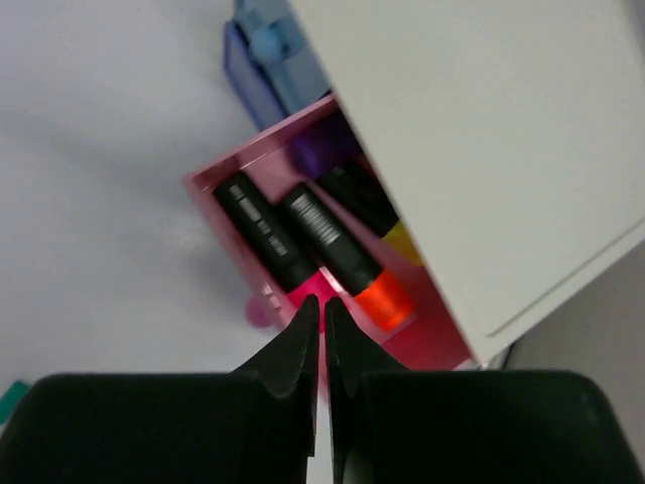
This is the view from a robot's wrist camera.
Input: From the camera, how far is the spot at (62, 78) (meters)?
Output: 0.277 m
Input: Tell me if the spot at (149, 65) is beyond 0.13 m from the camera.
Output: yes
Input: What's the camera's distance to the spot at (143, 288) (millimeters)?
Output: 299 mm
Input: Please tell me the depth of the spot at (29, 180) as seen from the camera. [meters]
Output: 0.275 m
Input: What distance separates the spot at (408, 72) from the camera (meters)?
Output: 0.179 m
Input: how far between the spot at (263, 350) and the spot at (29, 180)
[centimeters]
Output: 27.5 cm
